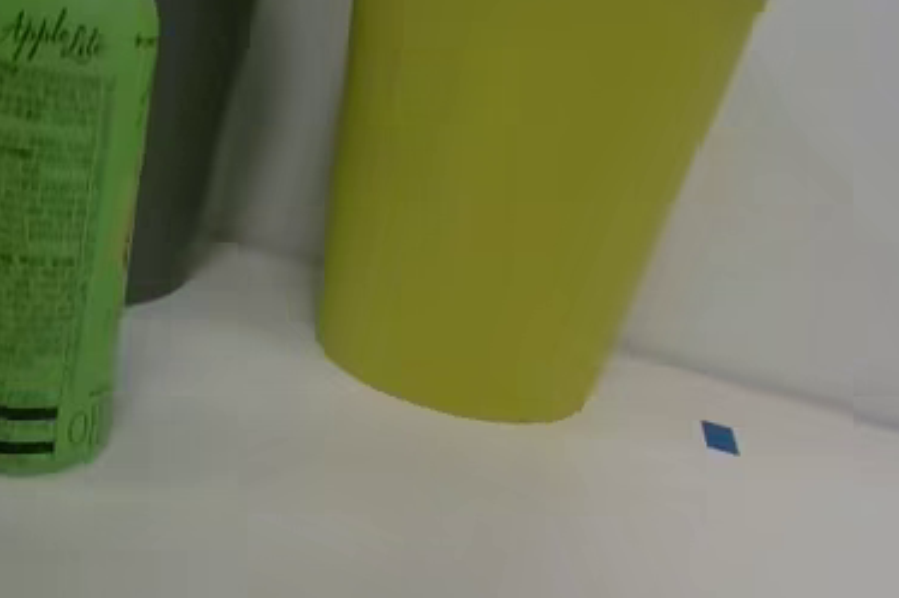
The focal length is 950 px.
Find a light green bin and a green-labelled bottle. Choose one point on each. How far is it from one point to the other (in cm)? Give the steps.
Light green bin: pixel (520, 157), depth ≈ 40.7 cm
Green-labelled bottle: pixel (30, 150), depth ≈ 27.2 cm
Offset in the image plane ≈ 14.8 cm
Depth offset = 40.7 − 27.2 = 13.5 cm
Straight-line distance = √(offset in the image plane² + depth offset²) = √(14.8² + 13.5²) = 20.0 cm
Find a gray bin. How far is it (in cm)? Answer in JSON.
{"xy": [195, 37], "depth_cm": 42.9}
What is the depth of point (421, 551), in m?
0.35
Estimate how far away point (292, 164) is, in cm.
58.9
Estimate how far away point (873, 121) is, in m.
0.56
